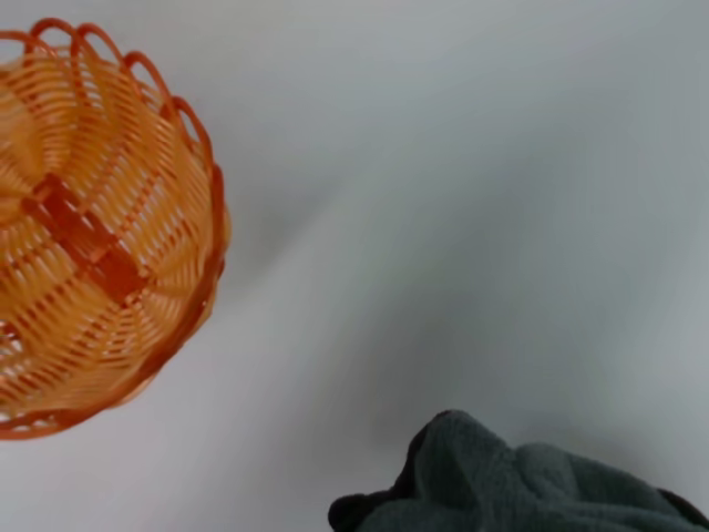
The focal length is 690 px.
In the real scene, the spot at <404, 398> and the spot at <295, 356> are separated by 5.3 cm, point to point.
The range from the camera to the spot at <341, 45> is 33.2 cm.
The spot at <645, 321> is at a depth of 29.5 cm.
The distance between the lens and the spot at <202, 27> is 34.9 cm.
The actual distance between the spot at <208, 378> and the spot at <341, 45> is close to 17.0 cm.
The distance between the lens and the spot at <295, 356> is 31.6 cm.
